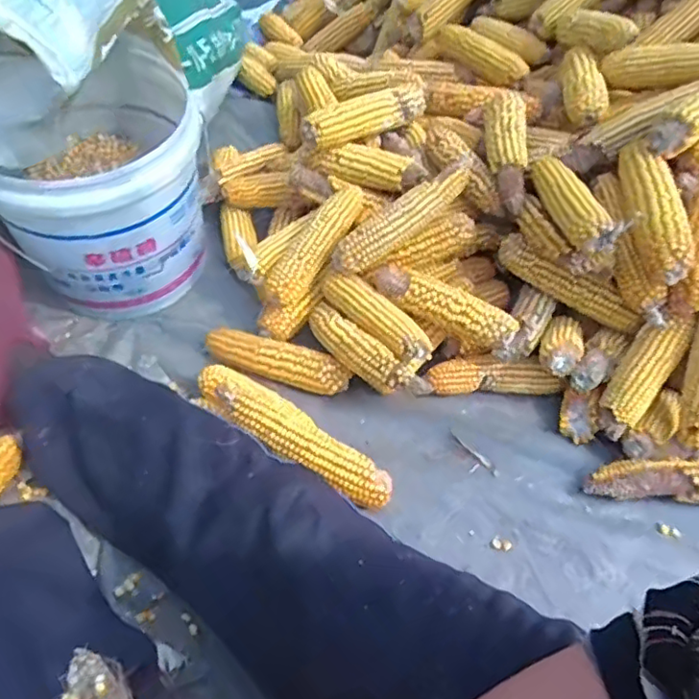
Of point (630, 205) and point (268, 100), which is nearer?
point (630, 205)

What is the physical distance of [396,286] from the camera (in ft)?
2.333

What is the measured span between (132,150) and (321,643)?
672 mm

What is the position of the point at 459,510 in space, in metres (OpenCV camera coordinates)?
(0.124, 0.181, 0.672)

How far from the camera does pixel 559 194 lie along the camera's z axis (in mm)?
678

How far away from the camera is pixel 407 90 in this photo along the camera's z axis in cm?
81.1

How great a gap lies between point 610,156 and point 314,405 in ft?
1.511

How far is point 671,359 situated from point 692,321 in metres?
0.048

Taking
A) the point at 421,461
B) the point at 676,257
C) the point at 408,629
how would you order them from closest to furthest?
the point at 408,629 < the point at 676,257 < the point at 421,461

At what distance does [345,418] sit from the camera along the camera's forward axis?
2.414 ft

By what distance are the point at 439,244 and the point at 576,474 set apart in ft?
1.066

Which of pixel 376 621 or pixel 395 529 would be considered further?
pixel 395 529

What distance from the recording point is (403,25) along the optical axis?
40.11 inches

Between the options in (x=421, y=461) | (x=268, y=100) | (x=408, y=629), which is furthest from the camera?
(x=268, y=100)

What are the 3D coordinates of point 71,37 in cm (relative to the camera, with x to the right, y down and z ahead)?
(-24.1, -27.0, 51.7)

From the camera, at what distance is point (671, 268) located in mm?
613

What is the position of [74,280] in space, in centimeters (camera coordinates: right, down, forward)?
(-33.4, -8.3, 72.4)

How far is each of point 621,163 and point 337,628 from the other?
0.582 meters

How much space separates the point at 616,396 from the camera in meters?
0.683

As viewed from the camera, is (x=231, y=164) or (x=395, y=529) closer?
(x=395, y=529)

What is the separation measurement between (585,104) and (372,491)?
0.538m

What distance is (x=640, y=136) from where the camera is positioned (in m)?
0.670

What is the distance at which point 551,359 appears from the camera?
0.700 metres
